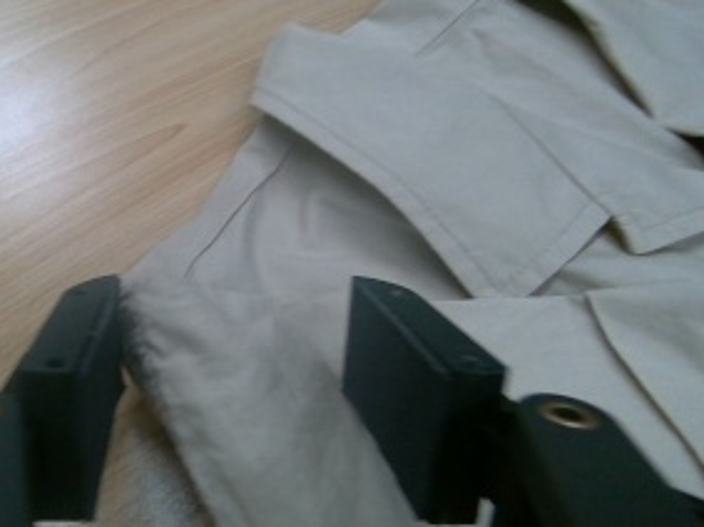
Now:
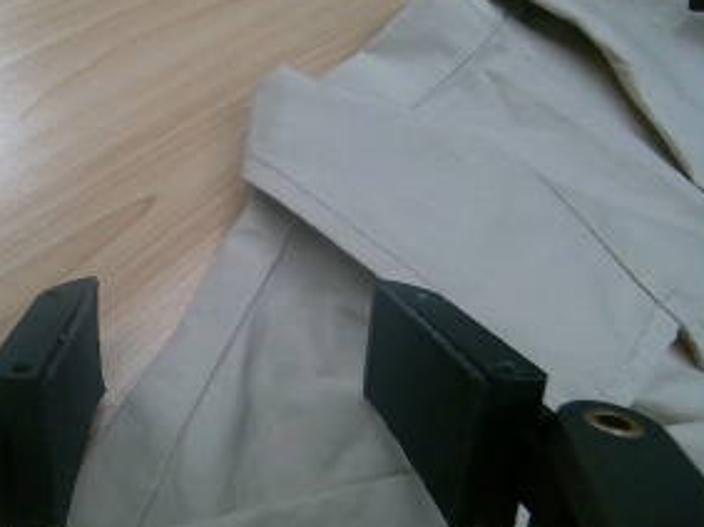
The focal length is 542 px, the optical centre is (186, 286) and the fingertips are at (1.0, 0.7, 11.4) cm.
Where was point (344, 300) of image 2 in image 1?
[328, 195]
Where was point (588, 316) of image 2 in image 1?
[525, 202]
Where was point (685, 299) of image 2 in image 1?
[618, 196]
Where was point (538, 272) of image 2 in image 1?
[484, 166]
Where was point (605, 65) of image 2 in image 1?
[581, 29]
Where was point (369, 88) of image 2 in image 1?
[369, 45]
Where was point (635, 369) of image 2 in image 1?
[564, 244]
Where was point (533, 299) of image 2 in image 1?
[477, 185]
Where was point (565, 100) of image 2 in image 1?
[541, 54]
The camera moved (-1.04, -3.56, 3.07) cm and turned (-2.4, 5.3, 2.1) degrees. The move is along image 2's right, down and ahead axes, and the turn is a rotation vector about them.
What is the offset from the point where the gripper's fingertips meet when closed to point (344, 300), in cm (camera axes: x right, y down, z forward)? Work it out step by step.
Match in image 1: (328, 195)
Lens distortion: small
Corrected for the turn = (328, 195) rotated by (2.4, -5.3, -2.1) degrees = (273, 169)
Disparity in y = 169 − 300 = -131 px
Pixels from centre = 169 − 286 = -117 px
Depth = (focal length × move down − pixels from centre × move ahead) ÷ disparity = (542 × (-3.56) − (-117) × 3.07) ÷ (-131) = (-1929.52 − (-359.19)) ÷ (-131) = -1570.33 ÷ (-131) = 12.0 cm
Right of the camera = (x − centre x) × depth ÷ focal length = (344 − 186) × 12.0 ÷ 542 = 3.5 cm
Down from the camera = (y − centre y) × depth ÷ focal length = (300 − 286) × 12.0 ÷ 542 = 0.3 cm
From the fingertips = (right, down, depth) − fingertips = (3.5, 0.3, 12.0) − (1.0, 0.7, 11.4) = (2.5, -0.4, 0.6) cm
Is that point where the fingertips would close? maybe
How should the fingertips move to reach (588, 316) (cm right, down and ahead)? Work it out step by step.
Match in image 1: (525, 202)
Lens distortion: small
Corrected for the turn = (525, 202) rotated by (2.4, -5.3, -2.1) degrees = (458, 172)
Disparity in y = 172 − 316 = -144 px
Pixels from centre = 172 − 286 = -114 px
Depth = (focal length × move down − pixels from centre × move ahead) ÷ disparity = (542 × (-3.56) − (-114) × 3.07) ÷ (-144) = (-1929.52 − (-349.98)) ÷ (-144) = -1579.54 ÷ (-144) = 11.0 cm
Right of the camera = (x − centre x) × depth ÷ focal length = (588 − 186) × 11.0 ÷ 542 = 8.2 cm
Down from the camera = (y − centre y) × depth ÷ focal length = (316 − 286) × 11.0 ÷ 542 = 0.6 cm
From the fingertips = (right, down, depth) − fingertips = (8.2, 0.6, 11.0) − (1.0, 0.7, 11.4) = (7.2, -0.1, -0.4) cm
Is that point where the fingertips would close? no
